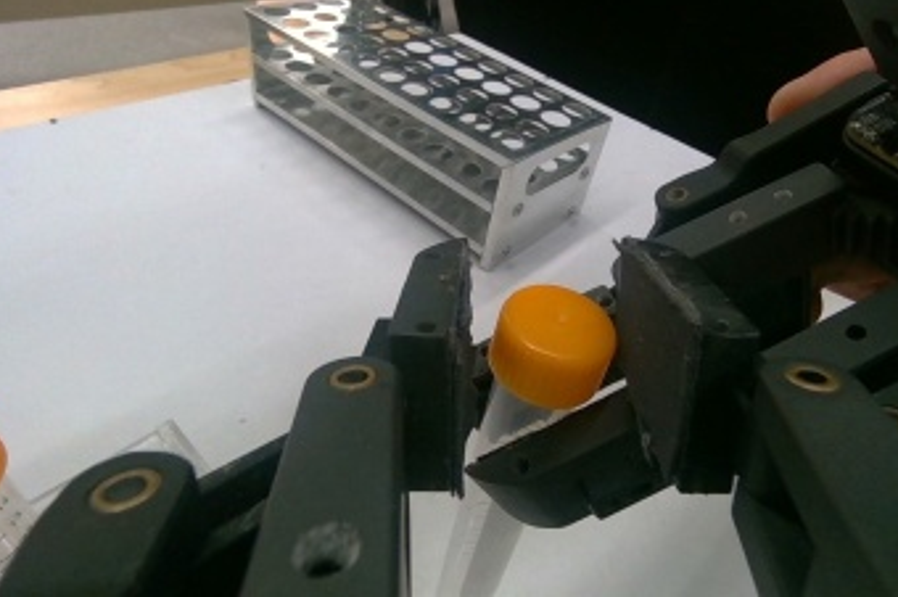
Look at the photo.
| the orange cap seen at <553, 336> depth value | 92 millimetres. |
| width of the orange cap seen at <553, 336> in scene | 19 millimetres. |
